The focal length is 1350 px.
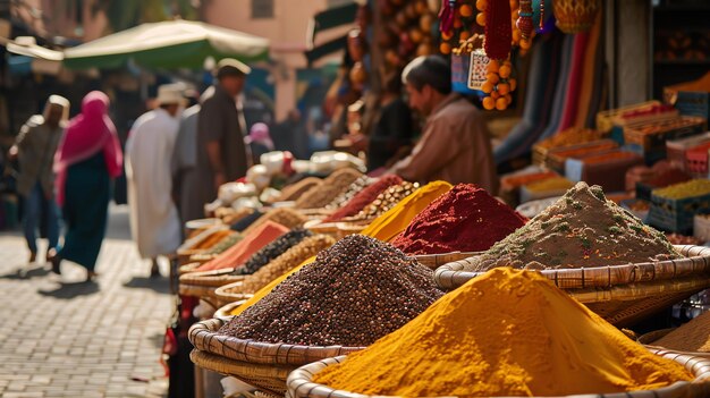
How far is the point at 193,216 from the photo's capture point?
1099cm

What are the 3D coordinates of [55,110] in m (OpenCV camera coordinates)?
(-2.85, -0.84, 12.80)

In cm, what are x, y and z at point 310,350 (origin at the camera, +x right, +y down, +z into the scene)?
(-9, 32, 283)

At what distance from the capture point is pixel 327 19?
49.4 feet

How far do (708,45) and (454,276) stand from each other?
586cm

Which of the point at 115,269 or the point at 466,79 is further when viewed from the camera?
the point at 115,269

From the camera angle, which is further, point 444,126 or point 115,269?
point 115,269

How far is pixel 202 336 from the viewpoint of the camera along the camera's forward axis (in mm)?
3137

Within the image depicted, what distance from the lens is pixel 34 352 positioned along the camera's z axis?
7922 mm

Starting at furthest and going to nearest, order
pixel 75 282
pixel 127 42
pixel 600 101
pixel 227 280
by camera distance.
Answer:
pixel 127 42
pixel 75 282
pixel 600 101
pixel 227 280

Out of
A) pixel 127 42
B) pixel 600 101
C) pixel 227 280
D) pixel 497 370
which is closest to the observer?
pixel 497 370

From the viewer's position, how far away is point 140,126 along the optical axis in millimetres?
12102

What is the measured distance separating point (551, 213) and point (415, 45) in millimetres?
7096

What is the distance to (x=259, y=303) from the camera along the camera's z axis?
327 cm

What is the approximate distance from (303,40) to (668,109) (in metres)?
31.7

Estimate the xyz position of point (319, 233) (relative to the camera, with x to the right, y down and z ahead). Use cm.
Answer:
(-13, 13, 507)

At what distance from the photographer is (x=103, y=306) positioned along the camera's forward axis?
10.1 m

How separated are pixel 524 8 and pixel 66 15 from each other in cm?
2786

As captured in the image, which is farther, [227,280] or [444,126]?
[444,126]

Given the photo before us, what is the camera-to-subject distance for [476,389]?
2270mm

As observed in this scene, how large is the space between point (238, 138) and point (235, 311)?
22.1 ft

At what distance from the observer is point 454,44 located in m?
6.43

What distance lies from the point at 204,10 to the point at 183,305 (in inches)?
1338
